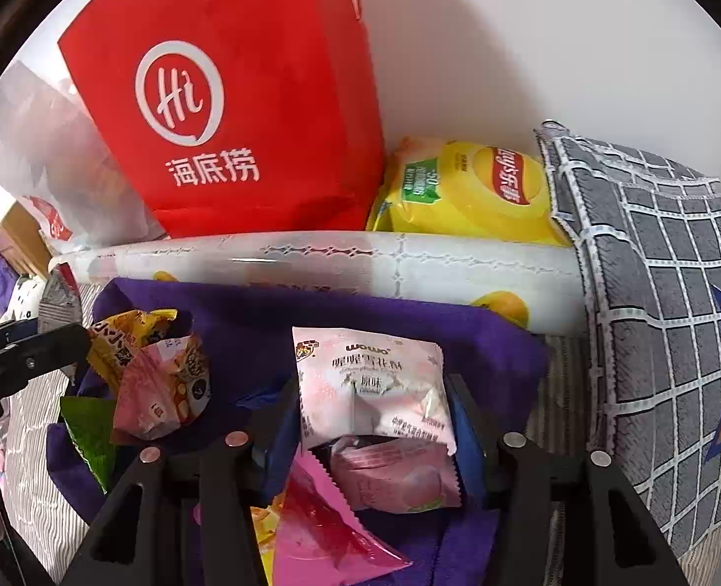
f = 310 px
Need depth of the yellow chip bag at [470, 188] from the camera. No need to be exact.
21 centimeters
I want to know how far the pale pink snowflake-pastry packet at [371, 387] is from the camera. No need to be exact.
9 centimeters
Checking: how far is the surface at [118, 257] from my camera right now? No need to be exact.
22 centimeters
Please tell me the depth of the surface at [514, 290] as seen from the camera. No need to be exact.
16 centimeters
